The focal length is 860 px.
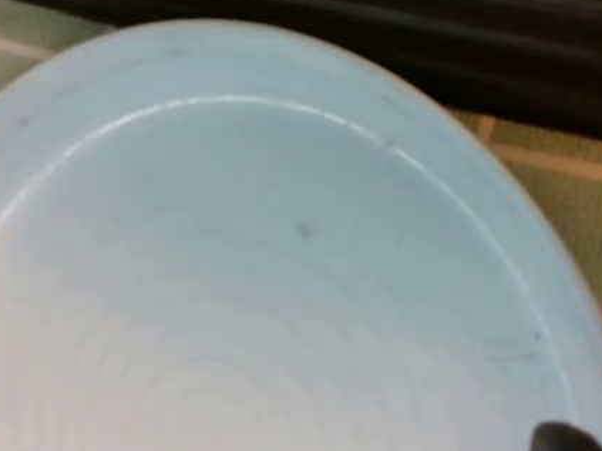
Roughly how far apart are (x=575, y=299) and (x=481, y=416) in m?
0.032

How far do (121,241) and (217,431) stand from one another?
2.05 inches

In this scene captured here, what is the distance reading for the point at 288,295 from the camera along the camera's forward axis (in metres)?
0.193

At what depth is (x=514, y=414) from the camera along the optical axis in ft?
0.555

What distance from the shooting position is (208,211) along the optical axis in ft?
0.659

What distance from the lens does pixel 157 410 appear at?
0.210 meters

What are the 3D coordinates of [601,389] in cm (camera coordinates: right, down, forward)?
(5.4, 2.9, 15.6)

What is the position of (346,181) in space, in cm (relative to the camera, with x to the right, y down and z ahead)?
(1.0, -0.9, 18.4)

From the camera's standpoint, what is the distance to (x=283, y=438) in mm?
195

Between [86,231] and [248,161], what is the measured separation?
50 mm

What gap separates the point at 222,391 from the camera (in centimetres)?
20.1

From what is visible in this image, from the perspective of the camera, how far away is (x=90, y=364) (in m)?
0.218

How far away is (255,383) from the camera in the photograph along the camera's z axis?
0.197 meters

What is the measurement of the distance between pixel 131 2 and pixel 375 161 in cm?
7.3

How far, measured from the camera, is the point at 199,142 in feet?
0.658

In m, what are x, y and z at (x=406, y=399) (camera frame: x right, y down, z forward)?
(0.022, 0.036, 0.180)

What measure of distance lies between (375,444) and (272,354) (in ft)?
0.099
